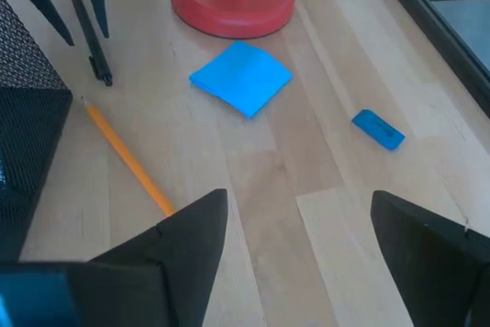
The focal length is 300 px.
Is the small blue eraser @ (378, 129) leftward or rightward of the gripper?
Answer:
Should be right.
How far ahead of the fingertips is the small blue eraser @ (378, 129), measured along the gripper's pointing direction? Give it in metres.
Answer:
Roughly 0.187 metres.
